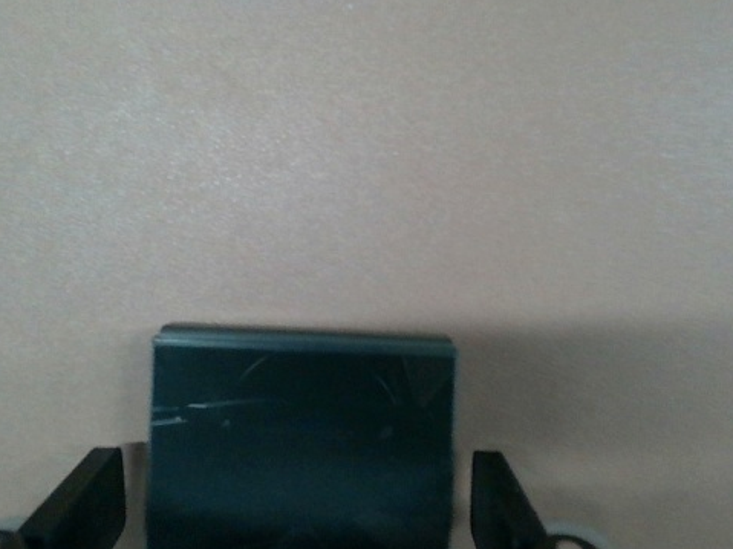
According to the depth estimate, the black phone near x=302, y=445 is 0.14 meters from the camera.
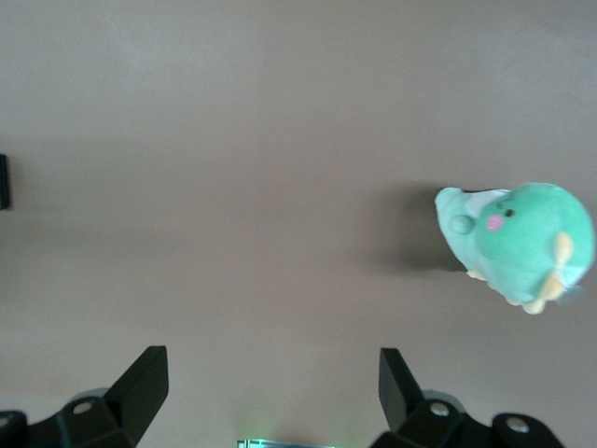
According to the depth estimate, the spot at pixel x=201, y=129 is 0.49 meters from the camera.
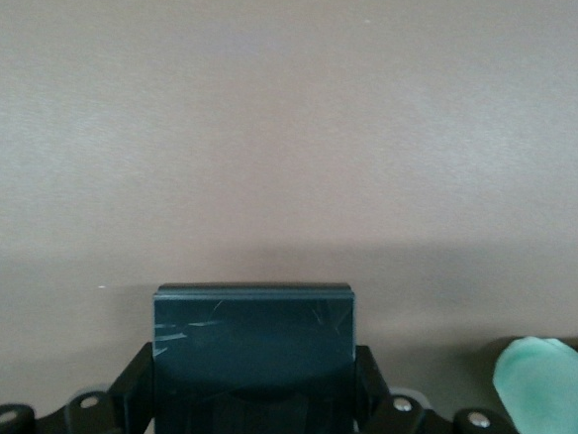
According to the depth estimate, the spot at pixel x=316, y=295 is 0.14 meters from the camera.
